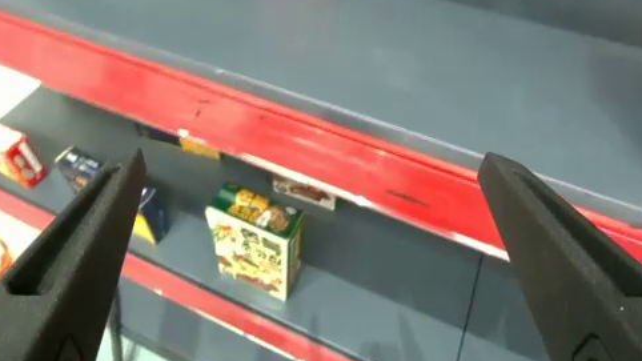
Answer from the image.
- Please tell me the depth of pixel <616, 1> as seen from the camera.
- About 34.2 cm from the camera.
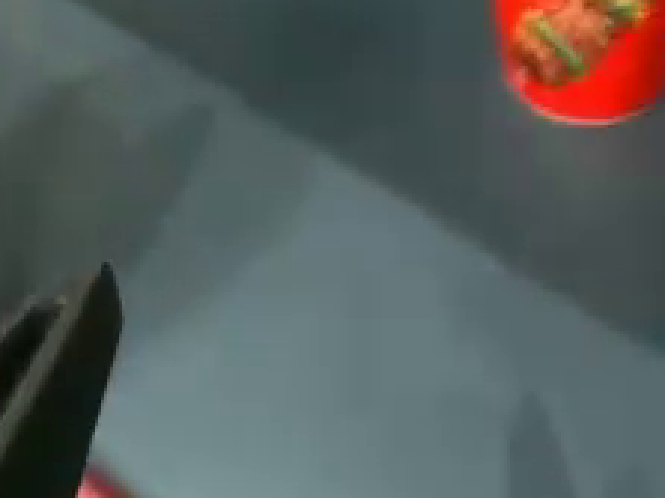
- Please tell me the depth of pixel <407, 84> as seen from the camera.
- About 38.7 cm from the camera.
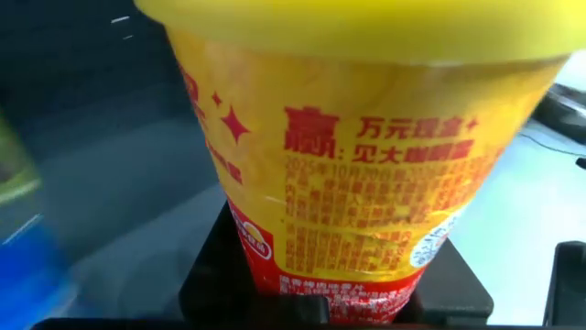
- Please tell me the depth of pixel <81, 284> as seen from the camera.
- About 24.4 cm from the camera.
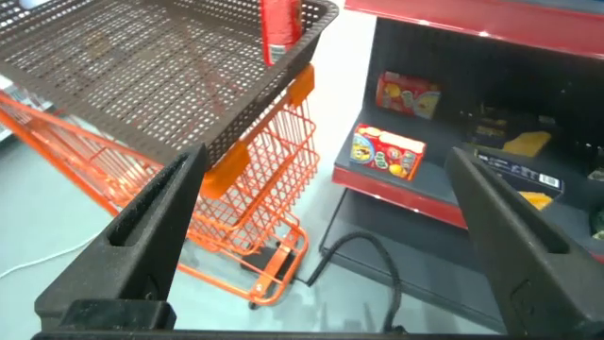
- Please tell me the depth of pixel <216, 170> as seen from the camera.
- About 35.0 cm from the camera.
